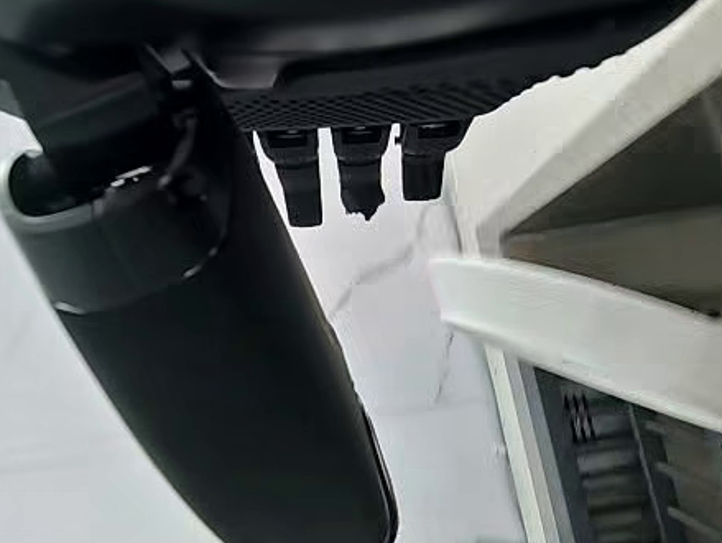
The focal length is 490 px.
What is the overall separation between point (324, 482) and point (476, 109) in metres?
0.063

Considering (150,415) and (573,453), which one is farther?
(573,453)

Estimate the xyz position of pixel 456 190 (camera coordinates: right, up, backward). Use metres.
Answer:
(0.104, 0.091, -0.567)

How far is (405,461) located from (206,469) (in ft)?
1.648

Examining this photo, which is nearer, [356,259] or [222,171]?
[222,171]

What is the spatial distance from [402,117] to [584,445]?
368 mm

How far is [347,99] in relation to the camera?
0.078 m

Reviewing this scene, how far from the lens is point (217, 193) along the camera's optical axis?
0.193ft

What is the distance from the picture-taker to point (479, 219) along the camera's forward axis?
19.80 inches

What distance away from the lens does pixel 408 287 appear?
1.840 ft

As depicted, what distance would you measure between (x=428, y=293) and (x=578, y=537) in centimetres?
25.2

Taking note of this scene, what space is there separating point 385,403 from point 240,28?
52.6cm

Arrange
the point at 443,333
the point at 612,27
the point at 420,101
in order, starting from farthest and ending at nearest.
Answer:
the point at 443,333 → the point at 420,101 → the point at 612,27

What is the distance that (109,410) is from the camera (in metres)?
0.541

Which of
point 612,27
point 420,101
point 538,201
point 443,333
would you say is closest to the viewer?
point 612,27

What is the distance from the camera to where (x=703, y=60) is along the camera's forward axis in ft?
0.616

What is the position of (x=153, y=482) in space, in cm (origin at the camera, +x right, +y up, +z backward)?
(-22.9, -23.3, -53.3)

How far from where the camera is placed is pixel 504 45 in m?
0.055

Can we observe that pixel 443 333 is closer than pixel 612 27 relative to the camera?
No

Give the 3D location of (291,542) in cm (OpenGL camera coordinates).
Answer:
(-1.1, -4.3, -8.1)

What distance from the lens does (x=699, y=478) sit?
1.199 ft

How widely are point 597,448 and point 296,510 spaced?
36.5 cm

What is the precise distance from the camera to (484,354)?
0.549 meters
